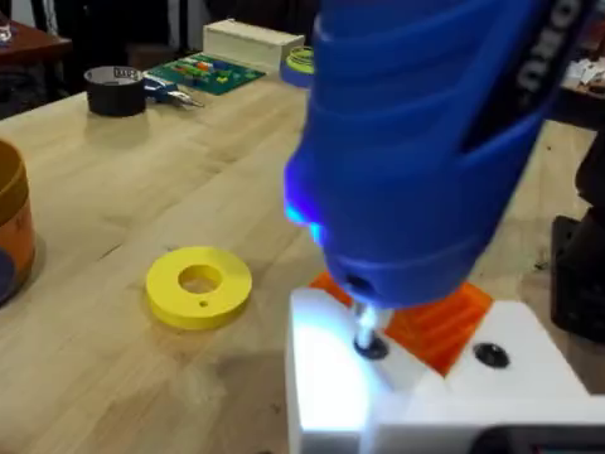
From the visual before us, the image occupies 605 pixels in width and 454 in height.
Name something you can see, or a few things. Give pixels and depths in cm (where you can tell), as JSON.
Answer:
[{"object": "green mat", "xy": [204, 73], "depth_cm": 84.9}, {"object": "black tape roll", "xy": [116, 91], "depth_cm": 63.9}, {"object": "screwdriver", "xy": [425, 139], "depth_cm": 9.3}, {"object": "white holder", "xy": [412, 391]}]

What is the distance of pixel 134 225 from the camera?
1.500 feet

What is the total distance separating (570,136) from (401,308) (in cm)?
86.0

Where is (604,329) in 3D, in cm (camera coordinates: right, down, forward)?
(26.0, 8.9, 41.5)

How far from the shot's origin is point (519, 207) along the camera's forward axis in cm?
59.4

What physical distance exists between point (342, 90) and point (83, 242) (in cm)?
39.5

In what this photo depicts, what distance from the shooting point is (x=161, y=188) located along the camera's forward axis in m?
0.52

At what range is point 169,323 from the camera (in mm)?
358

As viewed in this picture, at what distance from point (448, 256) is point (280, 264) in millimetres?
331

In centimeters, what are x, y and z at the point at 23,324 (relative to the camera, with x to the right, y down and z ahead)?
(-21.4, 7.5, 33.8)

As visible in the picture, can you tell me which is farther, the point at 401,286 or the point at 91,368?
the point at 91,368

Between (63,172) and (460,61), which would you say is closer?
(460,61)

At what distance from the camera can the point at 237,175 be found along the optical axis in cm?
56.7

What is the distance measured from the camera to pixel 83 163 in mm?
544

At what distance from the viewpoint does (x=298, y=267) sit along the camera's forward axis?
1.439 feet

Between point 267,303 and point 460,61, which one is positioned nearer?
point 460,61

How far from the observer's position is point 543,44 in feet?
0.29

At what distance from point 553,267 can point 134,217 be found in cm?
43.3
